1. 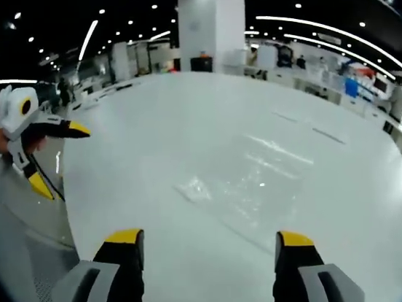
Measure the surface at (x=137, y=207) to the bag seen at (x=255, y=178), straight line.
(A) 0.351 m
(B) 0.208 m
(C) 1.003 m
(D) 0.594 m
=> (B) 0.208 m
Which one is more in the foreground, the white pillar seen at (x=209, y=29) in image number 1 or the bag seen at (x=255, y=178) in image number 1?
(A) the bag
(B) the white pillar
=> (A) the bag
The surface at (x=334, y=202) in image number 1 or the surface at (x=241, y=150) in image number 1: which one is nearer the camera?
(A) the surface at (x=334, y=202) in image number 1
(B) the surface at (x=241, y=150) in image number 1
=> (A) the surface at (x=334, y=202) in image number 1
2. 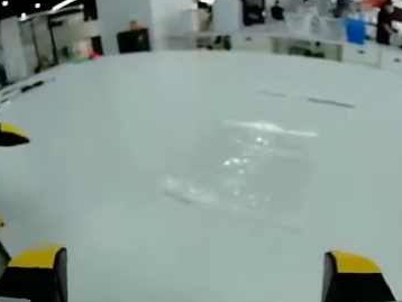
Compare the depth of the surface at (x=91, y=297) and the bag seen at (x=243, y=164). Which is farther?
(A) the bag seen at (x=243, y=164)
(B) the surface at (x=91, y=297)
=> (A) the bag seen at (x=243, y=164)
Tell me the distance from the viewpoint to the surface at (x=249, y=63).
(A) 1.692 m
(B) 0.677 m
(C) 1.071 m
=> (B) 0.677 m
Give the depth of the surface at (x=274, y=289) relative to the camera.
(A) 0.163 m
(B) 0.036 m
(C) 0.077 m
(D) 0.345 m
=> (A) 0.163 m
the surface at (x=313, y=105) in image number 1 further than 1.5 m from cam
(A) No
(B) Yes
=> (A) No
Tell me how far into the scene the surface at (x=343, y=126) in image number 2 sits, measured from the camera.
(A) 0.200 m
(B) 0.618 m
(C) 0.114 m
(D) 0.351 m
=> (D) 0.351 m
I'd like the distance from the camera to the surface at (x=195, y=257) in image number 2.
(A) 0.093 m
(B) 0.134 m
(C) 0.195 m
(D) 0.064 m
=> (C) 0.195 m
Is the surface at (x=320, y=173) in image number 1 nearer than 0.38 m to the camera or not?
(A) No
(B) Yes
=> (B) Yes
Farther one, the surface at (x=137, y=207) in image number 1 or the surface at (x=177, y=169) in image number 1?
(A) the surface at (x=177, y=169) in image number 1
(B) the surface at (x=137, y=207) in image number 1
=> (A) the surface at (x=177, y=169) in image number 1
